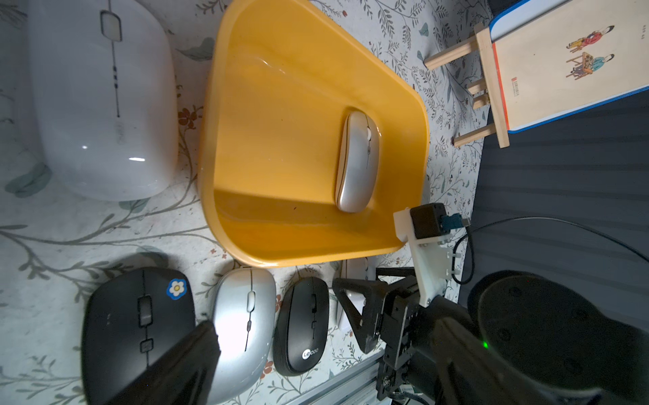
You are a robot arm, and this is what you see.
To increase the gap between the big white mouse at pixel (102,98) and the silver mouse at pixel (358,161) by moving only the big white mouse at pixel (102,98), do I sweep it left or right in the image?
left
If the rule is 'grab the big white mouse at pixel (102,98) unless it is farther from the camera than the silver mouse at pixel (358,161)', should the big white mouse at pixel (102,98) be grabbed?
yes
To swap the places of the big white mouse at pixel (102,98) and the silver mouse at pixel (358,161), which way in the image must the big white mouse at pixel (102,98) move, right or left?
right
